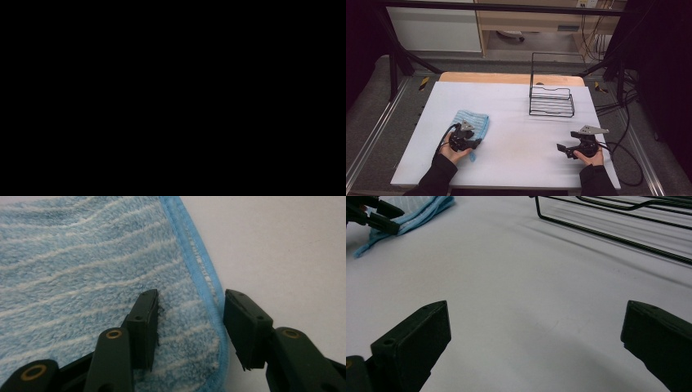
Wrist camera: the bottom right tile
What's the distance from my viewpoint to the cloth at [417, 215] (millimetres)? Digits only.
322

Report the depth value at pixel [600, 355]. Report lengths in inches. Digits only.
5.1

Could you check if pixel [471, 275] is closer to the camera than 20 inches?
Yes

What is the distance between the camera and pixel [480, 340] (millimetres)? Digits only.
158

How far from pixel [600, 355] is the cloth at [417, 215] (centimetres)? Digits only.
36.5

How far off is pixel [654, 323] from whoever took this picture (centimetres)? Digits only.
7.2

